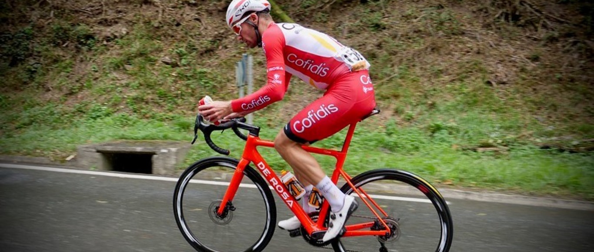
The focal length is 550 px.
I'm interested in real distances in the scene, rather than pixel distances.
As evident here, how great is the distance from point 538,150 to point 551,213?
9.38ft

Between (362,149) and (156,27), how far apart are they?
7422mm

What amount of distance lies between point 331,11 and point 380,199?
393 inches

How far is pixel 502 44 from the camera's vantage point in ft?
38.7

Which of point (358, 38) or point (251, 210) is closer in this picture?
point (251, 210)

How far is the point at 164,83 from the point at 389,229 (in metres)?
9.16

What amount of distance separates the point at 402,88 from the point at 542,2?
4270mm

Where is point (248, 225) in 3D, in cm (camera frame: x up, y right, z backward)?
(-78, -37, -429)

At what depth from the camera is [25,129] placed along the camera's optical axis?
1048cm

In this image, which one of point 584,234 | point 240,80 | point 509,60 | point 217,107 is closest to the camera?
point 217,107

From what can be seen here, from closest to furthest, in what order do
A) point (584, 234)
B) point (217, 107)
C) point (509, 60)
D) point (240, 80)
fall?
point (217, 107)
point (584, 234)
point (240, 80)
point (509, 60)

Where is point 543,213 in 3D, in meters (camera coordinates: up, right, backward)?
(-0.91, 2.56, -5.71)

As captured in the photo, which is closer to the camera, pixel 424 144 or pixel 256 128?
pixel 256 128

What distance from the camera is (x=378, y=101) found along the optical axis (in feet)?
35.6

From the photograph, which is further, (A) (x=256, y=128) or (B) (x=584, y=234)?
(B) (x=584, y=234)

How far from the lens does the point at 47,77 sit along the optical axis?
12867 mm

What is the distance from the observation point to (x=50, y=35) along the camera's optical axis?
13898 millimetres

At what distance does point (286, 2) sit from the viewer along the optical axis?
14.0m

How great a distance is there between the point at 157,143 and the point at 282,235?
3870 mm

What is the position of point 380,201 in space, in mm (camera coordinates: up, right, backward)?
(-573, 629, -4168)

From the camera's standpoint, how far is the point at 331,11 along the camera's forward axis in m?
13.6

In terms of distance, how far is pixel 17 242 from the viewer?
15.3ft

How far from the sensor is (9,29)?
14.1 meters
